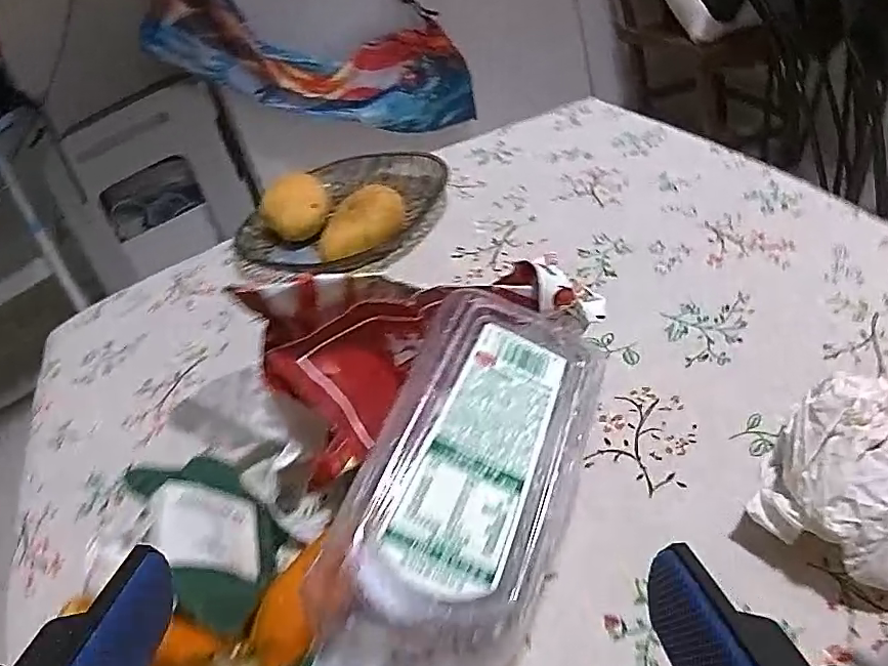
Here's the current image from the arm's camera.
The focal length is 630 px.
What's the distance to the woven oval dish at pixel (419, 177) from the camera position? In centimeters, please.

41.4 cm

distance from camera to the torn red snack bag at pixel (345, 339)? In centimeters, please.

22.9 cm

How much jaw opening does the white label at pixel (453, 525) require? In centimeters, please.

2.9 cm

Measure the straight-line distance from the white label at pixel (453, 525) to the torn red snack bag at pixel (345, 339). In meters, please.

0.098 m

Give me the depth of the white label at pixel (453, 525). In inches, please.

5.9 in

